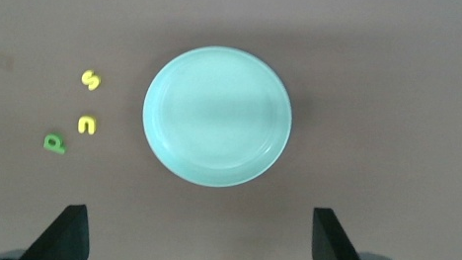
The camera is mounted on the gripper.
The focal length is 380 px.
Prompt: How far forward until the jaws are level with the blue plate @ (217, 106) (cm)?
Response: 36.6cm

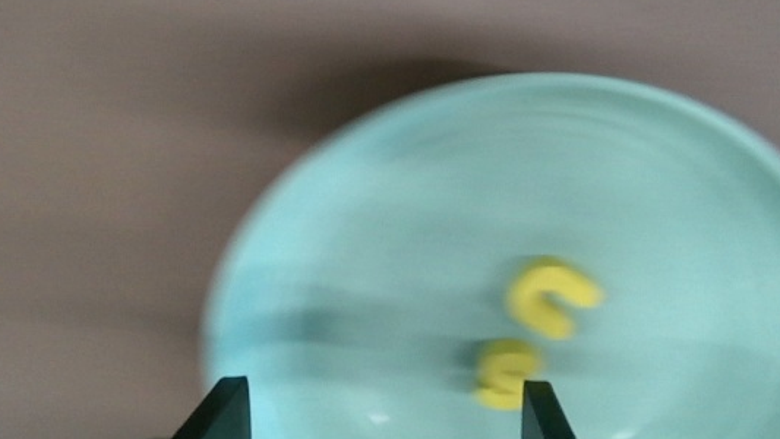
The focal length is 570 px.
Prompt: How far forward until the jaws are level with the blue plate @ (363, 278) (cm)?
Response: 2.9cm

